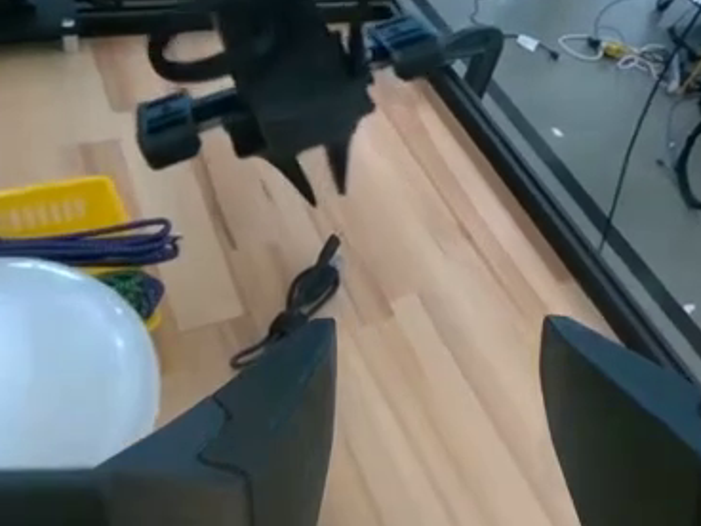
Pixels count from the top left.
the yellow basket near [61, 206] offset from fingertips along pointing direction (mm) = 250
lateral move to align with the yellow basket near [61, 206] (mm) = 203 to the left
